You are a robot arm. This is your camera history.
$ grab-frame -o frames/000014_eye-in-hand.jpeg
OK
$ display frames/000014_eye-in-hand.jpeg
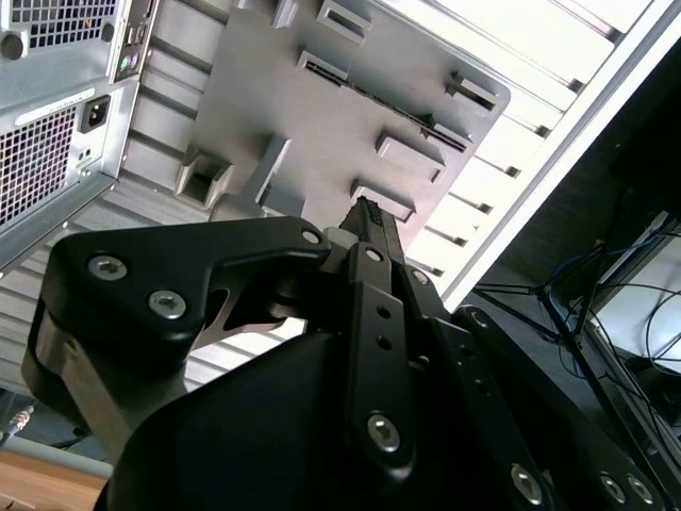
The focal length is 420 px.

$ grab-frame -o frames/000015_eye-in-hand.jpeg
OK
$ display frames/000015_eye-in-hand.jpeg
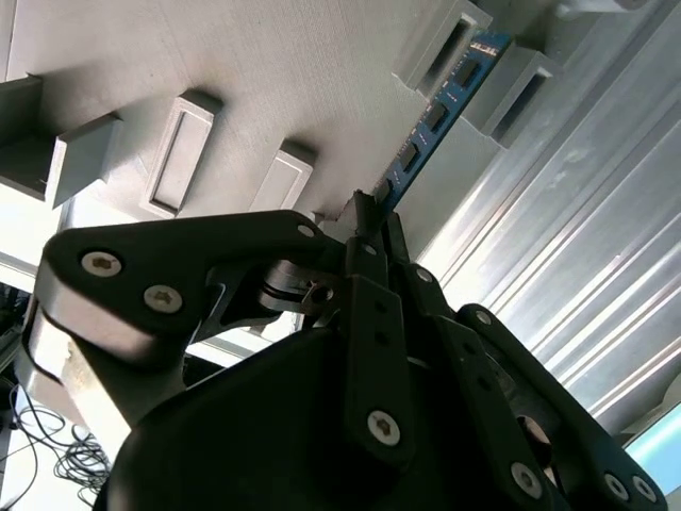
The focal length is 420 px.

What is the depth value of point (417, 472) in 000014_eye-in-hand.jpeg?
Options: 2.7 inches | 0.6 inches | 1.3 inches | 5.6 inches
2.7 inches
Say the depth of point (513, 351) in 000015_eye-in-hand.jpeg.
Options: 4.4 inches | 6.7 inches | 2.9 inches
4.4 inches
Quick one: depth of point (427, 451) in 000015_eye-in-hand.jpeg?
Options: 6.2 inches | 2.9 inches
2.9 inches
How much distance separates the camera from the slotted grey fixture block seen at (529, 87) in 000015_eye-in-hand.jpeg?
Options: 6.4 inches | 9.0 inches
6.4 inches
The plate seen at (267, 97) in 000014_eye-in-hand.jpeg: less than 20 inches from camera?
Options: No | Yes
Yes
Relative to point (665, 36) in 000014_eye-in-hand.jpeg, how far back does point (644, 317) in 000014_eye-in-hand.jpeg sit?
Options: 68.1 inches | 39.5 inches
39.5 inches
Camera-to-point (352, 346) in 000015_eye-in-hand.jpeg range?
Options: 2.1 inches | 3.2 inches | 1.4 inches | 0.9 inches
3.2 inches
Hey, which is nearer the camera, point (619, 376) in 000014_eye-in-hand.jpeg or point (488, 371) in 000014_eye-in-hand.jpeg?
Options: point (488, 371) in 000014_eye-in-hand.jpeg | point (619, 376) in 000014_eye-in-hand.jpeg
point (488, 371) in 000014_eye-in-hand.jpeg
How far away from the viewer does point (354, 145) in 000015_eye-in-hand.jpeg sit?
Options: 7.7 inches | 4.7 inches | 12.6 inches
7.7 inches
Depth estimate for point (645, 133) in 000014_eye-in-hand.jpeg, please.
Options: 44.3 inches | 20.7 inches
44.3 inches
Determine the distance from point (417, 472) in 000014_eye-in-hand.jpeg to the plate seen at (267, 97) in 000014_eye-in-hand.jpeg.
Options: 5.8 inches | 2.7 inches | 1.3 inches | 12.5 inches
12.5 inches
